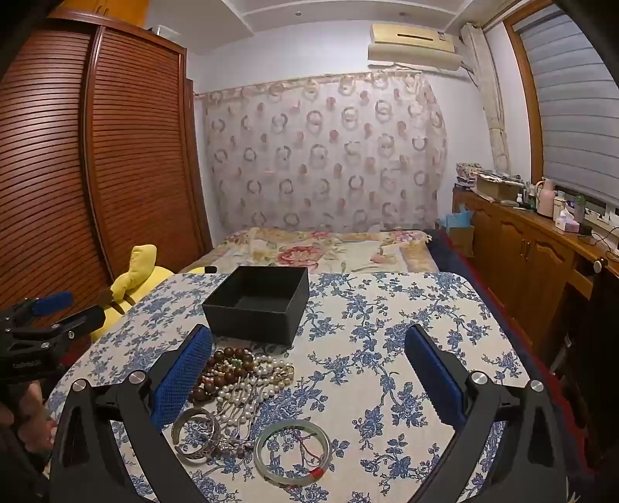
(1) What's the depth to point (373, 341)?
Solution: 0.30 m
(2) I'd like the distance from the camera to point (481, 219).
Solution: 1.47 m
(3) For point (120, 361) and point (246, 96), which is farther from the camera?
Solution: Point (246, 96)
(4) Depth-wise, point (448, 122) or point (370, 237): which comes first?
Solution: Point (370, 237)
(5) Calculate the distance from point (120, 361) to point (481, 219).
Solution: 2.09 m
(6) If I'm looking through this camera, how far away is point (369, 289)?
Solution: 0.42 m
